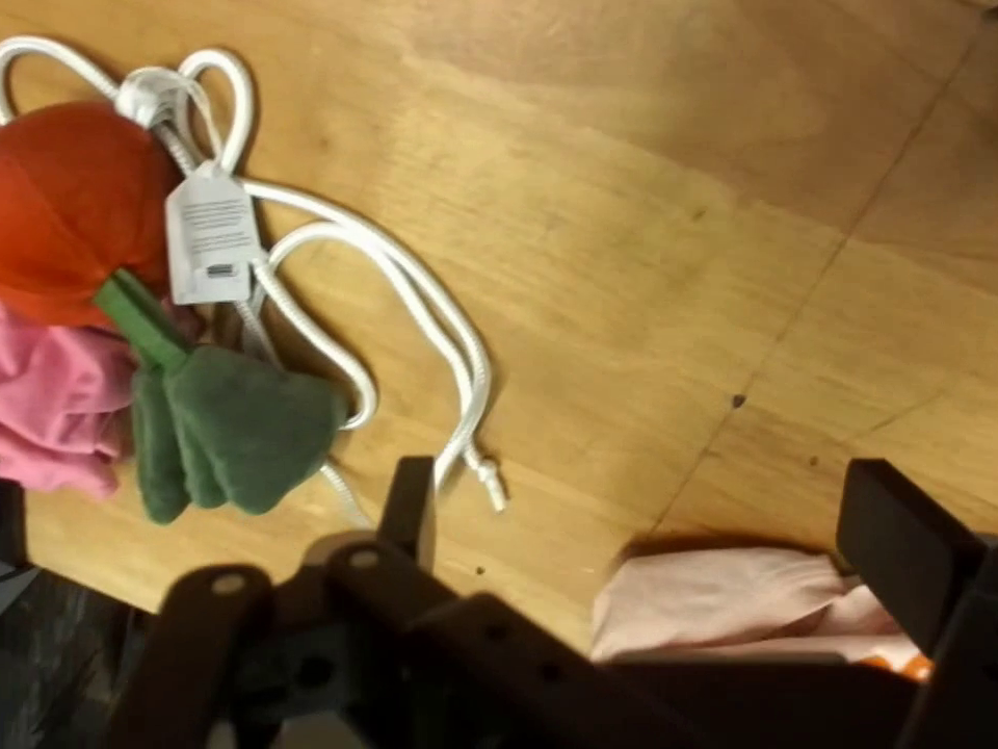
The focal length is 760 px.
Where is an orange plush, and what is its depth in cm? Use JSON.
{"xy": [71, 180], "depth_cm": 25.9}
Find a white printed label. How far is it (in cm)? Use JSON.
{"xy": [214, 246], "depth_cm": 29.8}
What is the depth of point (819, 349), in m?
0.295
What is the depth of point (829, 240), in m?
0.273
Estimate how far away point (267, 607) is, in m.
0.107
